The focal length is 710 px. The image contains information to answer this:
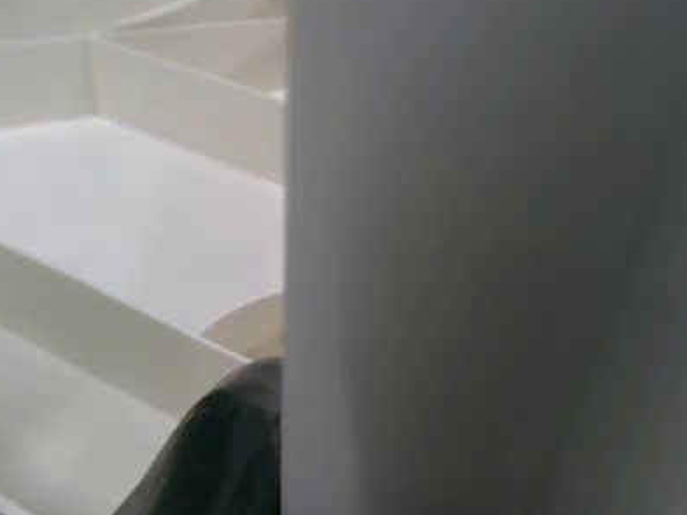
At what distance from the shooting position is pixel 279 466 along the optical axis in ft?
0.21

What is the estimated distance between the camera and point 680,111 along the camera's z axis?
4.9 centimetres

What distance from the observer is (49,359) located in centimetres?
19.8

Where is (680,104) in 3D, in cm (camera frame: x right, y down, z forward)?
(2.3, -1.1, 4.8)

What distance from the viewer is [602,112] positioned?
4.9cm

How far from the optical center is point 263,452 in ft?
0.21

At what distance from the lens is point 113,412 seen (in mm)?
184

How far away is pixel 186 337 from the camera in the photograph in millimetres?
171

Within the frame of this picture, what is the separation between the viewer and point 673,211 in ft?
0.17

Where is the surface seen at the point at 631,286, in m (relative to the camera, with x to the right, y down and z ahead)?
(0.022, 0.002, 0.054)
